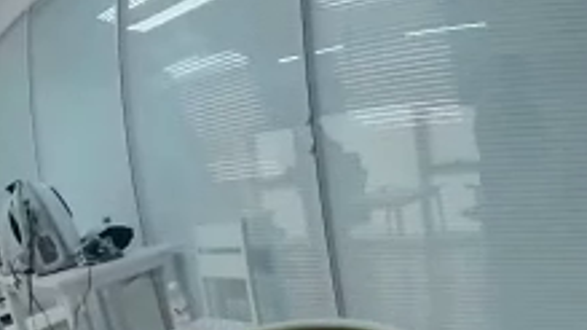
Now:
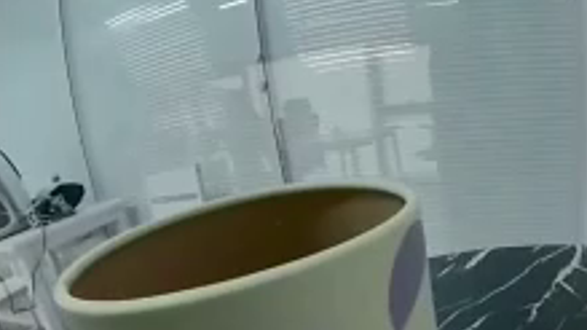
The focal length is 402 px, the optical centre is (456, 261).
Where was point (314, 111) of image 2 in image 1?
[363, 166]
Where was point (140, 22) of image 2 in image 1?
[196, 73]
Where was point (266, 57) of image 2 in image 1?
[316, 115]
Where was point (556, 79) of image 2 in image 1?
out of view
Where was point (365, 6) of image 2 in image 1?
[414, 69]
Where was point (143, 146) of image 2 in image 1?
[193, 192]
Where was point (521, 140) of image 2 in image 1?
[566, 208]
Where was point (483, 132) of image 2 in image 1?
[528, 198]
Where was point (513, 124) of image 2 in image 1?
[558, 191]
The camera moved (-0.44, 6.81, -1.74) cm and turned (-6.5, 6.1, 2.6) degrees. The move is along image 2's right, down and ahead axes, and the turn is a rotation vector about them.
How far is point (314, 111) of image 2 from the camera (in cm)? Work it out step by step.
In image 1: (363, 166)
Lens distortion: too large to triangulate
Estimated depth: about 133.7 cm
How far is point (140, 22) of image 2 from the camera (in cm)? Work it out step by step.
In image 1: (196, 73)
Lens distortion: too large to triangulate
Estimated depth: about 123.4 cm
